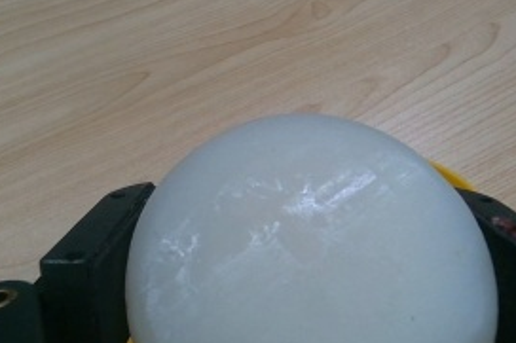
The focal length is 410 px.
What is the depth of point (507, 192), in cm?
18.3
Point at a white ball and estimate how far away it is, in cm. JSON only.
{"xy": [312, 292], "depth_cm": 6.5}
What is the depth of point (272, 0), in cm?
24.0
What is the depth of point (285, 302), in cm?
6.4
